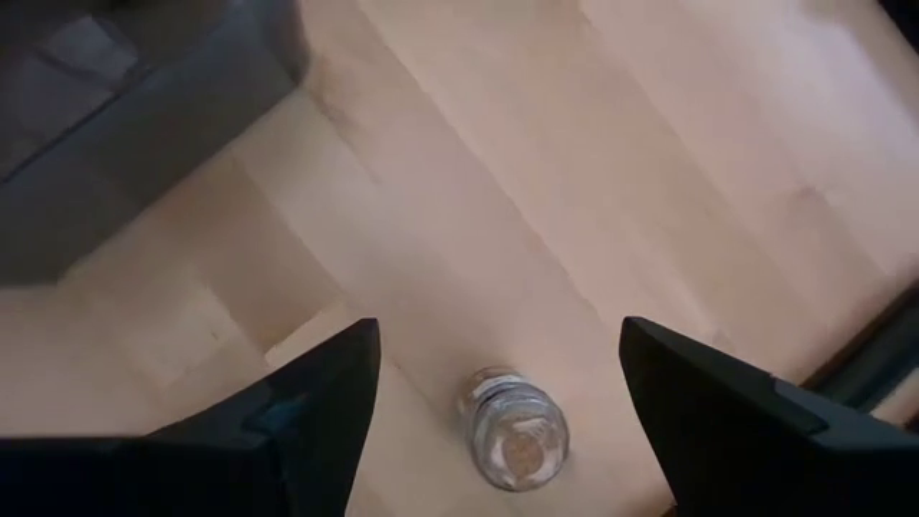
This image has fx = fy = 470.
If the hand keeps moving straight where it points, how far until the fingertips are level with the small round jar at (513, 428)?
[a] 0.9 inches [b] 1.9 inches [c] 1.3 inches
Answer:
[b] 1.9 inches
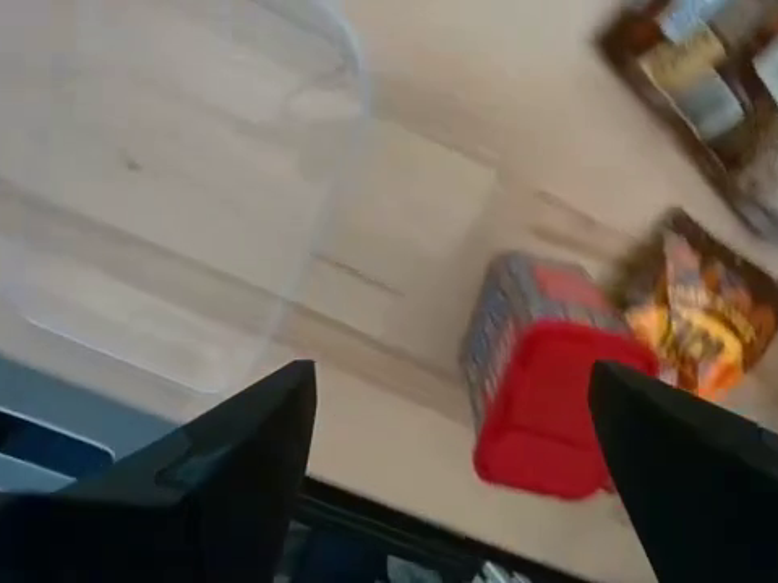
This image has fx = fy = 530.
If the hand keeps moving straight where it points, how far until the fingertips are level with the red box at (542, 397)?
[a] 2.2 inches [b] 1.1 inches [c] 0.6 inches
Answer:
[a] 2.2 inches
